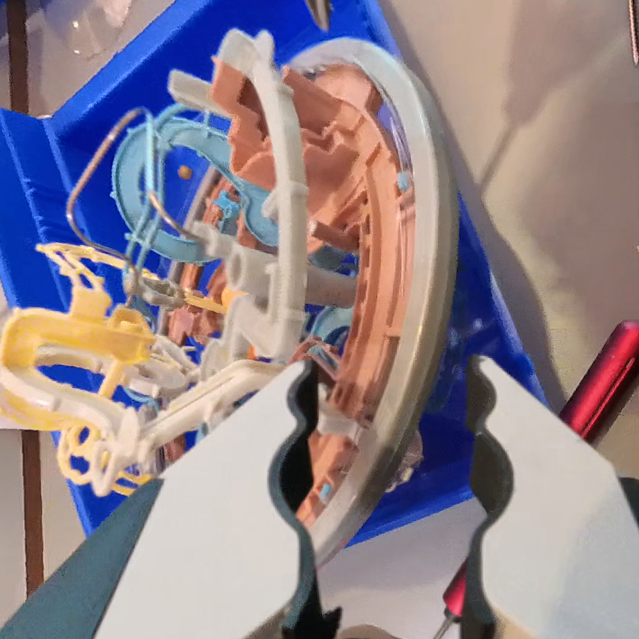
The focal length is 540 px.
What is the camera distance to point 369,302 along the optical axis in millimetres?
154

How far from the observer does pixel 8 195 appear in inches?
12.64

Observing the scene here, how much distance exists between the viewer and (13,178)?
33.0 centimetres

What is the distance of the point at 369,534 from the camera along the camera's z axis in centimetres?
23.8

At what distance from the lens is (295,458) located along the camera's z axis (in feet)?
0.33
